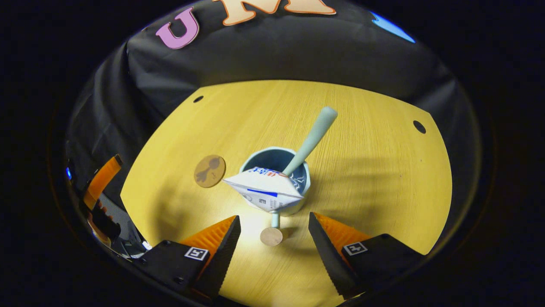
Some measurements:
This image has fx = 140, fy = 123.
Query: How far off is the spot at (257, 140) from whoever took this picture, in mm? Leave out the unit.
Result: 300
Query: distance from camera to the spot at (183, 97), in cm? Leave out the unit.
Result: 65.9
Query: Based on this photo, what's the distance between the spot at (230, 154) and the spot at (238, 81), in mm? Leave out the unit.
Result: 445
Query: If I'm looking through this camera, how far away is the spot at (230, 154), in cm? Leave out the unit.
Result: 29.4
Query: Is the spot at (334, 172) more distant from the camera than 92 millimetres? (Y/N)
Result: Y
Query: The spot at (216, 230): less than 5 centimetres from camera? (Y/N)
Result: N
